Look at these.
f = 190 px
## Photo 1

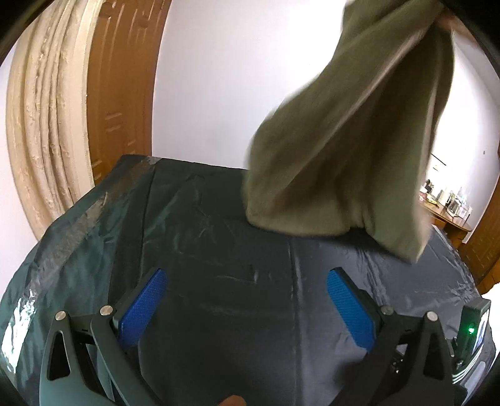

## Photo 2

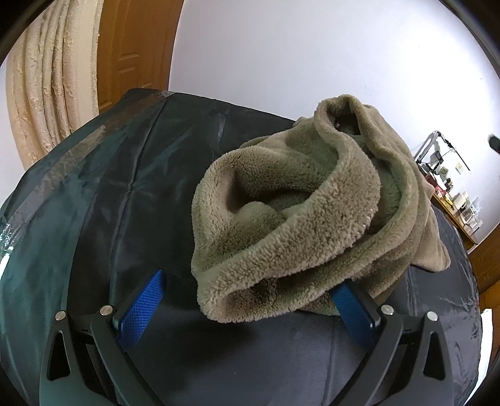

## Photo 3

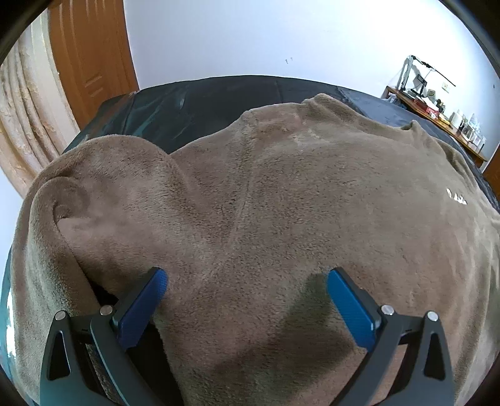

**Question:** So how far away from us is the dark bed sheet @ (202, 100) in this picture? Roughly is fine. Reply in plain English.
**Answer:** Depth: 0.29m.

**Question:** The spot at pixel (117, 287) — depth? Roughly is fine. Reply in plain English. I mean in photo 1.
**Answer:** About 0.18m from the camera.

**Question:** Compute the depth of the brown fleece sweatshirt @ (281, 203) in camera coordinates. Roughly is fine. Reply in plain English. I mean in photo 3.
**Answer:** Roughly 0.14m.

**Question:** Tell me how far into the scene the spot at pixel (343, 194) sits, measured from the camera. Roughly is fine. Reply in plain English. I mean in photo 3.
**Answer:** The depth is 0.14m.

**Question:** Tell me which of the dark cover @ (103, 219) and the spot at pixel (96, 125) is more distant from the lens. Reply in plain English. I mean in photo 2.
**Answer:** the spot at pixel (96, 125)

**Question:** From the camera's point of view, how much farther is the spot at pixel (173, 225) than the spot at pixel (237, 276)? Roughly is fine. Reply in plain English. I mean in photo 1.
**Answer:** Estimated 0.05m.

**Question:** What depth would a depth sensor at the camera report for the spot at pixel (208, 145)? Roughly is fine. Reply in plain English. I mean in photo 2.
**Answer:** The depth is 0.25m.

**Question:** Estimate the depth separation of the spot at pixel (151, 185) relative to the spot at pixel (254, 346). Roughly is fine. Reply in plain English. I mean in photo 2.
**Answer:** by 0.07m

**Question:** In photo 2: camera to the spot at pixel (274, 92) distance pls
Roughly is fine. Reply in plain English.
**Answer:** Roughly 1.30m.

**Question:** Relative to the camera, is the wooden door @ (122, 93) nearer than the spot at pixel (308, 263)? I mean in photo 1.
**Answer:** No.

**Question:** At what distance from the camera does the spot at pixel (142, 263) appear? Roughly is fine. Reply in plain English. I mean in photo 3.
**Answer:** Around 0.11m.

